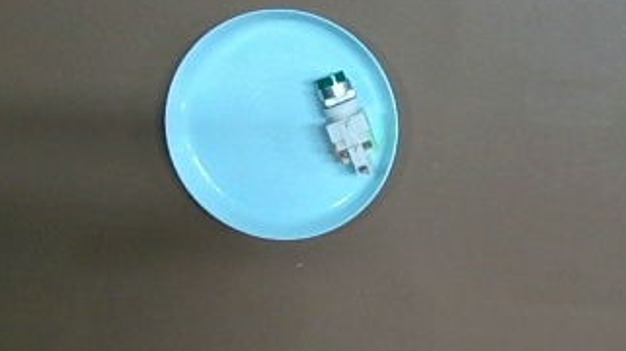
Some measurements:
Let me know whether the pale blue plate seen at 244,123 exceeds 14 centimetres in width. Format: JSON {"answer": true}
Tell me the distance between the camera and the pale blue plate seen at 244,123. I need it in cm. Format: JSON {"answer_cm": 60.7}
